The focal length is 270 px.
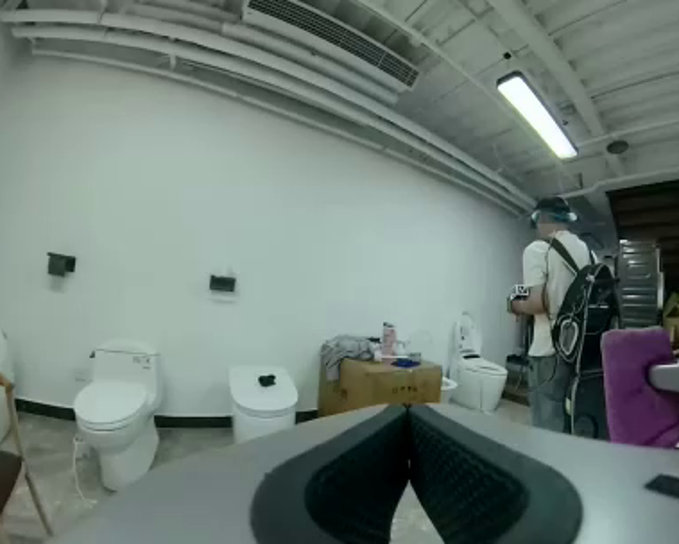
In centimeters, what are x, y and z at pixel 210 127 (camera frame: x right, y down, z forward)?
(-99.7, -105.3, 189.1)

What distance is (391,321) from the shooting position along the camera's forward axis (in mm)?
2492

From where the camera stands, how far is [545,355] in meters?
0.946

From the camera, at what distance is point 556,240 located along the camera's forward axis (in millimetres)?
972

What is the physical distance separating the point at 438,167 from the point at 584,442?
3.044m

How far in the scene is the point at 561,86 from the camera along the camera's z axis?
1466 mm

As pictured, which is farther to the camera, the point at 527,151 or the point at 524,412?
the point at 527,151

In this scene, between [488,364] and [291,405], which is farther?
[488,364]

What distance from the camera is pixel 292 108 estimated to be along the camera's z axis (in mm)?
2106

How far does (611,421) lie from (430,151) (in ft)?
8.533

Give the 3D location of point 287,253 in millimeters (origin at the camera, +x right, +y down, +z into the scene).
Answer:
(-400, -143, 2124)

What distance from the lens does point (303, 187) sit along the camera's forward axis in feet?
7.170

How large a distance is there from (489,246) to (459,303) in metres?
0.984

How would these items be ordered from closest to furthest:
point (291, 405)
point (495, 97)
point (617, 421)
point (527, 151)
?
point (617, 421)
point (291, 405)
point (495, 97)
point (527, 151)

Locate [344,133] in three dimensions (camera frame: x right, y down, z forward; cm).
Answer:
(0.8, -120.5, 223.8)

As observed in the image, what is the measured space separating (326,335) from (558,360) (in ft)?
5.591

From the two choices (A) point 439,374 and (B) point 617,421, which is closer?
(B) point 617,421

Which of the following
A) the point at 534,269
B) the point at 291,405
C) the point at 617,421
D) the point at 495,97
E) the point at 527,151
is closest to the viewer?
the point at 617,421

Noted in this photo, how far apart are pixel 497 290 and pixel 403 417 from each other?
375.9 cm

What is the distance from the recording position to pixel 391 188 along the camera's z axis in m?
2.538

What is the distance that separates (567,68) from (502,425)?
2.342 metres

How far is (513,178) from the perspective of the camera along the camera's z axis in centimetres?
298.5

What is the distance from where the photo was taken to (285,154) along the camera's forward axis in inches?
83.80
